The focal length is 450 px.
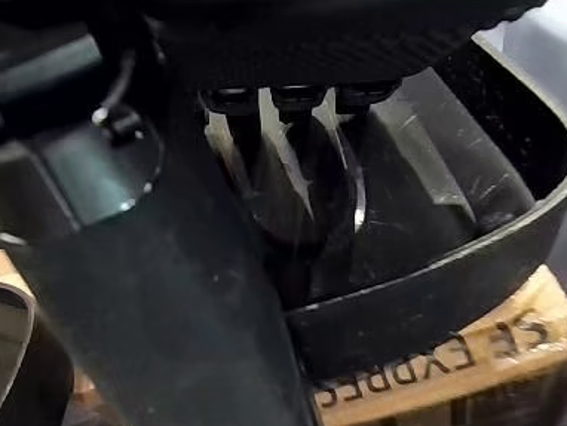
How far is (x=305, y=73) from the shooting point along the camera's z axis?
0.077 meters

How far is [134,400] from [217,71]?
5.7 cm

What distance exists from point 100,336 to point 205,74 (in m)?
0.045

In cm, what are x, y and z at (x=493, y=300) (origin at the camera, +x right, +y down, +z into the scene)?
(4.8, 2.0, 10.5)

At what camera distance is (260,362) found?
0.255 ft

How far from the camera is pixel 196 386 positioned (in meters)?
0.073

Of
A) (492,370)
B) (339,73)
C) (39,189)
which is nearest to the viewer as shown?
(39,189)

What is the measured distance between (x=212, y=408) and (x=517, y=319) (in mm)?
96

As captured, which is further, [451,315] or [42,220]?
[451,315]

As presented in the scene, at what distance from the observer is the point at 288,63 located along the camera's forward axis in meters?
0.073

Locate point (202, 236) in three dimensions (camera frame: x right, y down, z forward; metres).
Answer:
(-0.012, 0.004, 0.068)

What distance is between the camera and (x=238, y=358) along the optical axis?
0.075 meters

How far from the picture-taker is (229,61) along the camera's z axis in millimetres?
72

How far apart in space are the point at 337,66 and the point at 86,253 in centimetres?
4.9

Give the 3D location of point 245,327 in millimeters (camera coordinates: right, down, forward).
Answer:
(-6, 19, 75)

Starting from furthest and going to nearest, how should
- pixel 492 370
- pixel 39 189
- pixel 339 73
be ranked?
1. pixel 492 370
2. pixel 339 73
3. pixel 39 189

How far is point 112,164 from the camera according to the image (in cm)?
5.8

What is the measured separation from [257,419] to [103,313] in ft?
0.117

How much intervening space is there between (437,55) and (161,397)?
2.82 inches

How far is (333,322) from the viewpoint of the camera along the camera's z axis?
0.090m

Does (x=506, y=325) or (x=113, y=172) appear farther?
(x=506, y=325)

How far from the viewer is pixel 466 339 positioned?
0.429 ft

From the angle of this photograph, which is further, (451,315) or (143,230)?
(451,315)
